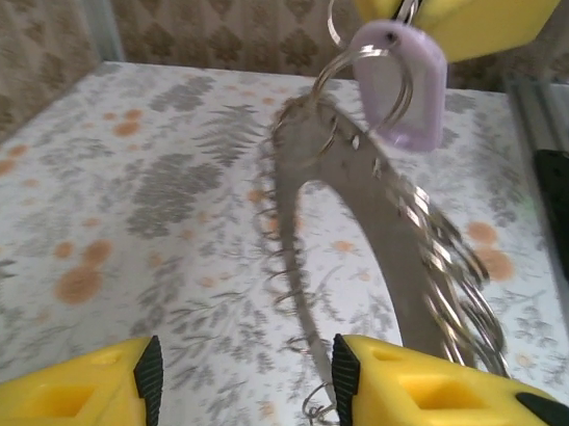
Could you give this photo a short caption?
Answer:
Metal ring rack on floral surface
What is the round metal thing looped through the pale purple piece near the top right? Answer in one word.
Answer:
Ring
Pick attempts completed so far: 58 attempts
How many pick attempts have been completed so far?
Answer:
So far, 58 attempts have been completed.
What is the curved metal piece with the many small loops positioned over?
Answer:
The curved metal piece is over a pale surface printed with leaves and flowers.
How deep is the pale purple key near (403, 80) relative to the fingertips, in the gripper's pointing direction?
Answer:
About 2.4 centimetres
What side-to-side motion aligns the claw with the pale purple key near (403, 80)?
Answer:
3.5 centimetres to the right
